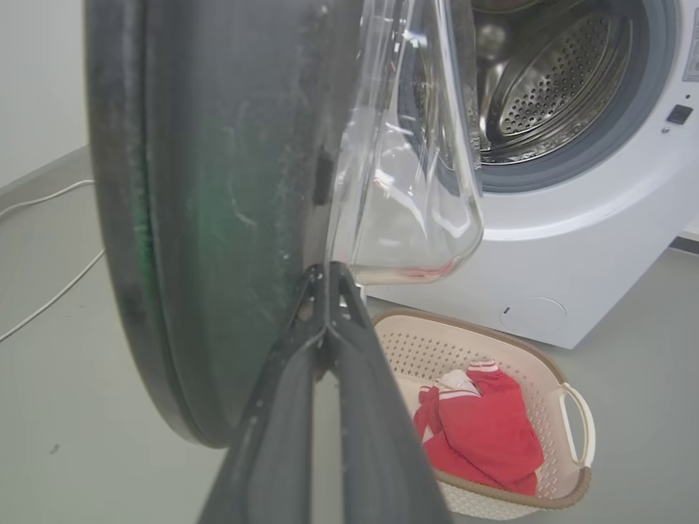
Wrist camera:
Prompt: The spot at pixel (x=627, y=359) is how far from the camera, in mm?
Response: 777

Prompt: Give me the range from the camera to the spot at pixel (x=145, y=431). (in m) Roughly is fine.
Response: 0.52

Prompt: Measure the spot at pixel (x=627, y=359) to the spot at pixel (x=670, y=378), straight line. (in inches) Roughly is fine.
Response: 3

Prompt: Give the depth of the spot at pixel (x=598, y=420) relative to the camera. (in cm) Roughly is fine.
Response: 65

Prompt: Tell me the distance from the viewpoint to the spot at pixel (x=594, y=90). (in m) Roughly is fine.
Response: 0.50

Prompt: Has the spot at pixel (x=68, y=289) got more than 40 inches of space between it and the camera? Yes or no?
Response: no

